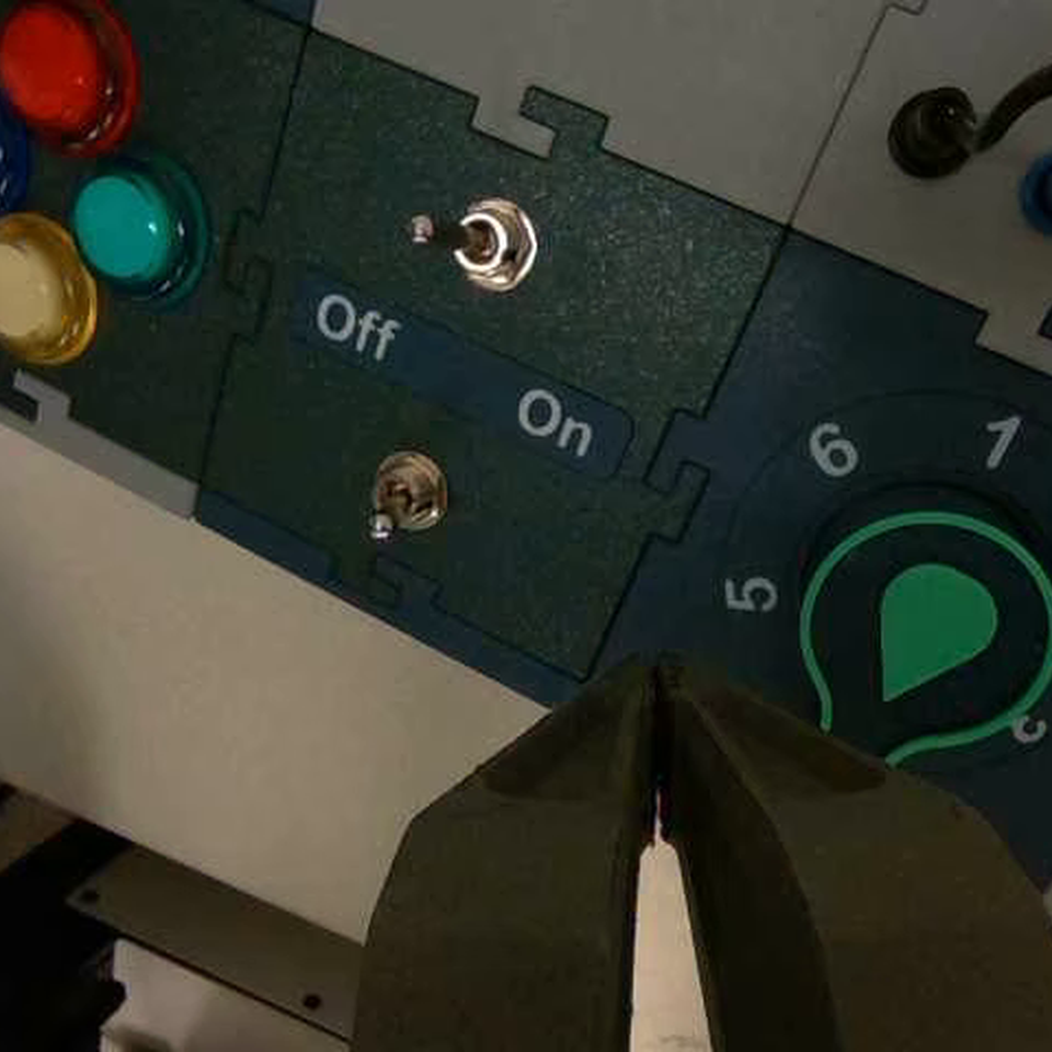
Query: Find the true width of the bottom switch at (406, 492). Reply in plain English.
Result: I'd say 1.5cm.
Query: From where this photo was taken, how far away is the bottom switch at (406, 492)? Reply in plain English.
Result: 19.5cm from the camera.
